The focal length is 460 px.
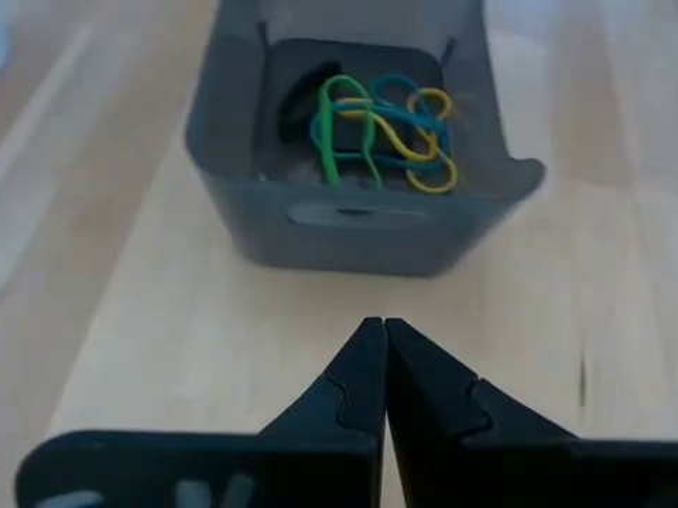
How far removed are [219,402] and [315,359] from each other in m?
0.047

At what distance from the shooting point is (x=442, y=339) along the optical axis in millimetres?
225

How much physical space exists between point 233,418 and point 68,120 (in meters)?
0.204

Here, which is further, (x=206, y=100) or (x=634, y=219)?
(x=634, y=219)

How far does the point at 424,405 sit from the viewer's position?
0.230ft

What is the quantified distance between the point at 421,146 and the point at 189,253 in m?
0.146

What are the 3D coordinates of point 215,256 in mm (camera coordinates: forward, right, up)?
(235, -64, -1)

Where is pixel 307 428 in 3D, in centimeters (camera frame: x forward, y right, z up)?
(5.8, -0.4, -2.2)

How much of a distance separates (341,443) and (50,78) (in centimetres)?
33.4

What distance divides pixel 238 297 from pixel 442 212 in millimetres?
110

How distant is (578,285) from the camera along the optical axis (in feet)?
0.804

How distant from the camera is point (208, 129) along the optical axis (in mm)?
192

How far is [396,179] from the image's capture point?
10.34 inches

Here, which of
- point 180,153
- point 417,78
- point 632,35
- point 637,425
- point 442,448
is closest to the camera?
point 442,448

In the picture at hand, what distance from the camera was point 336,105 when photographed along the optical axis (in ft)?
0.852

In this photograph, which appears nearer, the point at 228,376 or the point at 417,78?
the point at 228,376

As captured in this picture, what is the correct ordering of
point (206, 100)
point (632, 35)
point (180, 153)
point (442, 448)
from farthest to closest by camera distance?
point (632, 35) > point (180, 153) > point (206, 100) > point (442, 448)

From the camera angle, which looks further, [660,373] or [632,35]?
[632,35]

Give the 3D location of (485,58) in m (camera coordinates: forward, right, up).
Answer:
(0.255, 0.080, 0.108)

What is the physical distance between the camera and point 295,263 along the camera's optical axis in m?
0.228

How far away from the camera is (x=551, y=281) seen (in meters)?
0.245

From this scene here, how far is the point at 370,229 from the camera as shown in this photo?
0.191 m

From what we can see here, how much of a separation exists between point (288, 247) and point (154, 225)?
0.268ft
